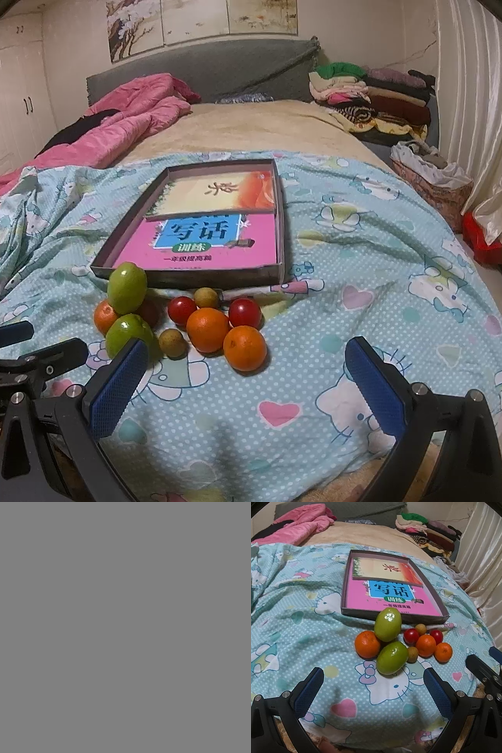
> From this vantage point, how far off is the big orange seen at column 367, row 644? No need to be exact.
Around 17 cm.
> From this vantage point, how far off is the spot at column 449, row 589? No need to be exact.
Around 39 cm.
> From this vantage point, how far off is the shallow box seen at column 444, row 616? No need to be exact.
Around 22 cm.
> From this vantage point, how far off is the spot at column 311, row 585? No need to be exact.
Around 23 cm.
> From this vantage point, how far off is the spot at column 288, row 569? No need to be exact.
Around 26 cm.
